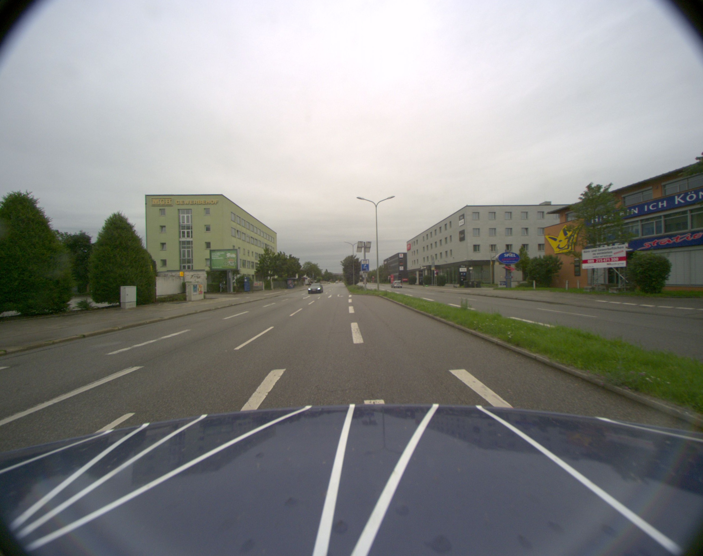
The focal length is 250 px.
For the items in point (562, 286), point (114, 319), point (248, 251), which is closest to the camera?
point (114, 319)

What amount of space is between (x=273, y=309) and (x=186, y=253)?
150 ft

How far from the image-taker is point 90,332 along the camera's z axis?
9430 mm

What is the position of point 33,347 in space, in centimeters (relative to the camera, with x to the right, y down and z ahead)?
(-939, 197, 727)

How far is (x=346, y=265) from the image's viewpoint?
2568 inches

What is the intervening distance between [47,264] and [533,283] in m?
41.6

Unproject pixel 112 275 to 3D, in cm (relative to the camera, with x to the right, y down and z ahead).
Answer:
(-1506, -31, 1547)

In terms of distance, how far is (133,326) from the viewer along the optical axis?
10.6m

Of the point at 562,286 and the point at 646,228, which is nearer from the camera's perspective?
the point at 646,228

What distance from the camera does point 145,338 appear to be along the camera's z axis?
27.5 ft

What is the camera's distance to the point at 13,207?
11.3 meters

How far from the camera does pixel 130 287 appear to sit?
1596 centimetres

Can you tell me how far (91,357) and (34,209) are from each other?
37.5ft

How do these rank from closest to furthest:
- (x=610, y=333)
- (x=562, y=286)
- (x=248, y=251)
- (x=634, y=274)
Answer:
(x=610, y=333)
(x=634, y=274)
(x=562, y=286)
(x=248, y=251)

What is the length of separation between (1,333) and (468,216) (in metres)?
53.4

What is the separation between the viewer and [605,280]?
25.3 m

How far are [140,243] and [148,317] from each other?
7.69 meters

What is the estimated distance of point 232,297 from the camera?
2744 cm

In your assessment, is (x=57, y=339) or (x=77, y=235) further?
(x=77, y=235)

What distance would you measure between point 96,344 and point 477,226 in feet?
172

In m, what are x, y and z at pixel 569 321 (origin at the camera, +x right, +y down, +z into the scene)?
(8.60, 1.59, 9.79)

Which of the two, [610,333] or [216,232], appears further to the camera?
[216,232]

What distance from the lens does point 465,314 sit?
9512 mm
